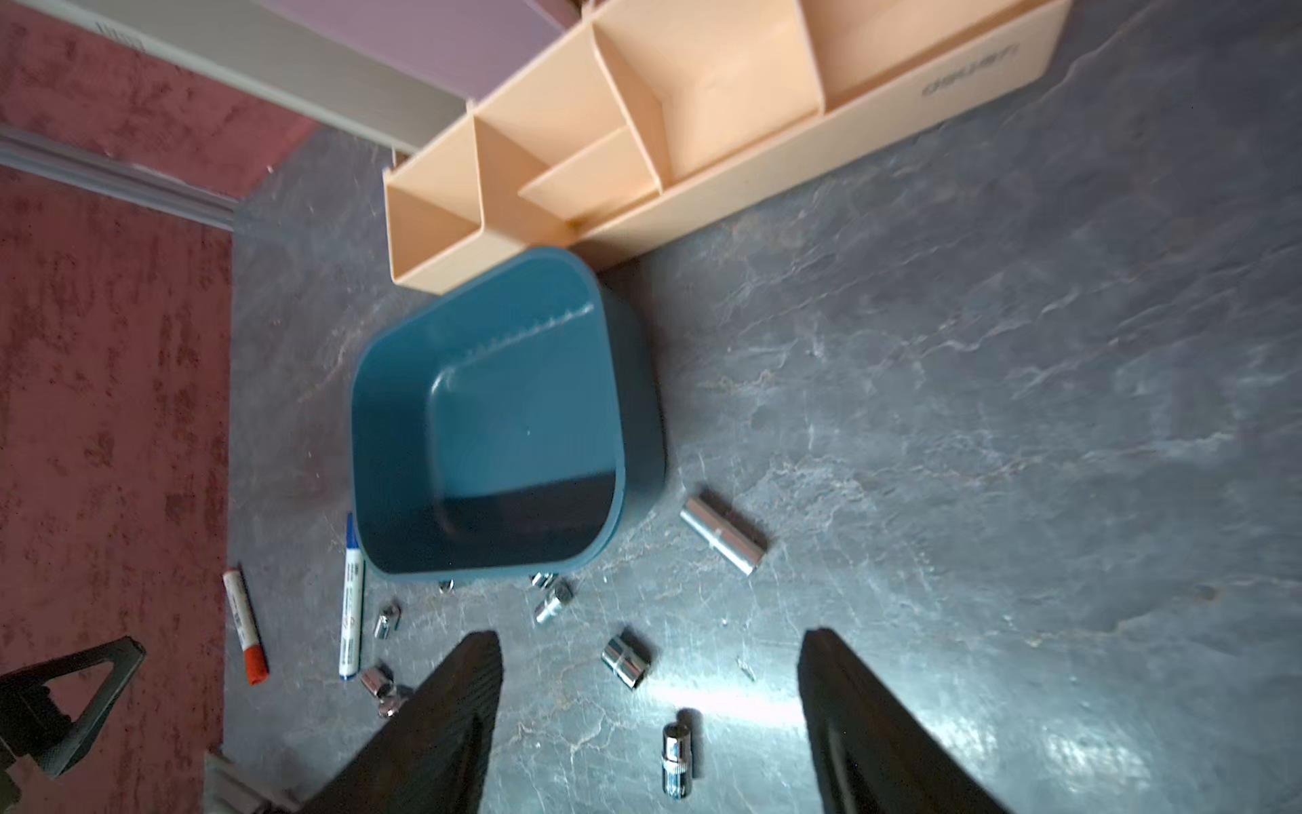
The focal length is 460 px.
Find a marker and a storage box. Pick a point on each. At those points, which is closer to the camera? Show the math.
Marker: at (255, 659), depth ≈ 53.6 cm
Storage box: at (689, 106), depth ≈ 24.4 cm
Comparison: 24.4 < 53.6
Closer to the camera: storage box
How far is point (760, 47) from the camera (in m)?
0.228
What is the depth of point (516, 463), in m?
0.341
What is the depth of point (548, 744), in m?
0.315
